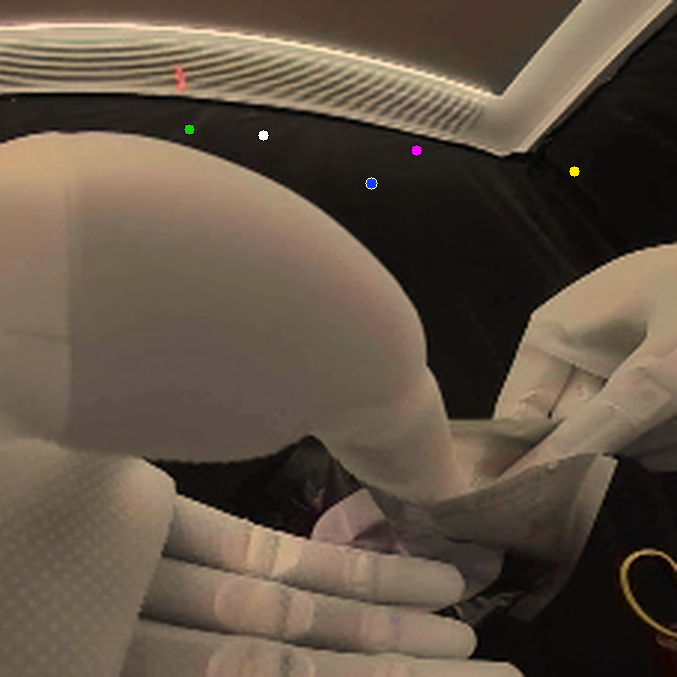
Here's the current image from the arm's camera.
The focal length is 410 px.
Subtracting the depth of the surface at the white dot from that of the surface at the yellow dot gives 20 cm.
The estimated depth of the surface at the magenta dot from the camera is 146 cm.
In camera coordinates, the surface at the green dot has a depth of 117 cm.
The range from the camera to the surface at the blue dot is 121 cm.
